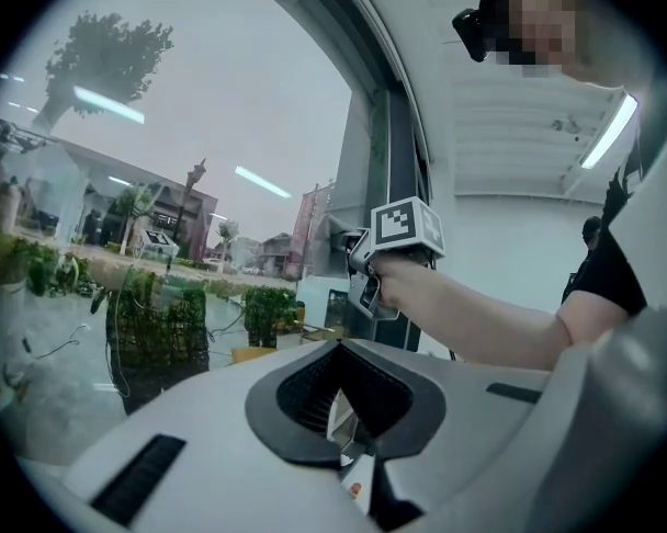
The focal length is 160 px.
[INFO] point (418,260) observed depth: 21 centimeters
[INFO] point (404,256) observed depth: 20 centimeters
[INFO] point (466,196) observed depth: 210 centimeters
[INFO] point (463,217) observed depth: 213 centimeters
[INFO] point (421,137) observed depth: 80 centimeters
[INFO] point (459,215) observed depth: 216 centimeters
